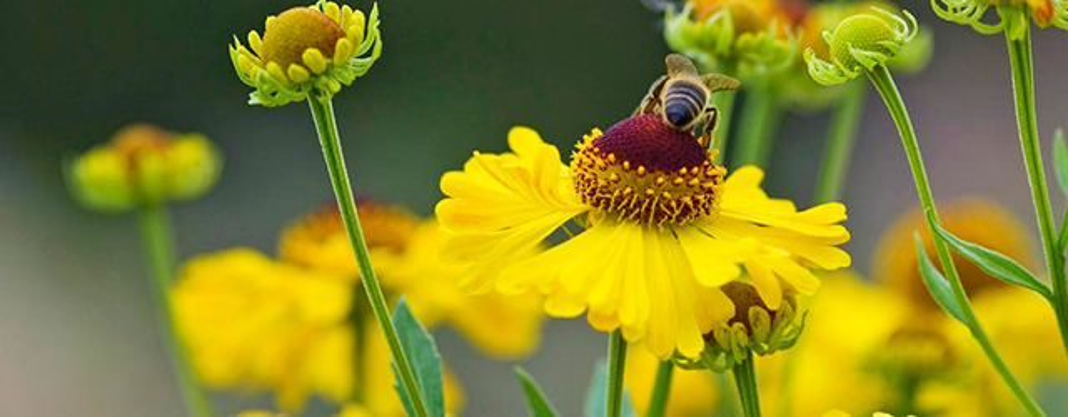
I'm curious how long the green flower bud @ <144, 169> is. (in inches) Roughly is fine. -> 1
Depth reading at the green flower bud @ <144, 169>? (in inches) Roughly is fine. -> 15
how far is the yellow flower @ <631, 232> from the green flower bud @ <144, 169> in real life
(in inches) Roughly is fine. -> 6
